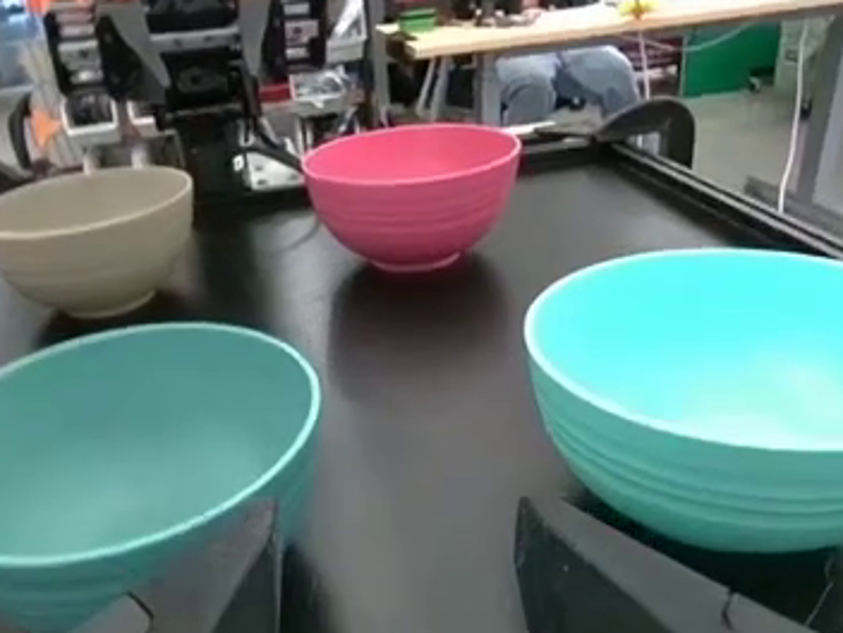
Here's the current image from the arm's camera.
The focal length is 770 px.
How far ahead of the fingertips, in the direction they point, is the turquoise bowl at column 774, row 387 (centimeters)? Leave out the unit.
21
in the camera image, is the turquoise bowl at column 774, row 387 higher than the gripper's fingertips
yes
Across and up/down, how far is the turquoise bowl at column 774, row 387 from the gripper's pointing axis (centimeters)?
right by 18, down by 5
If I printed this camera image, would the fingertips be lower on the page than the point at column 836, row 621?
no
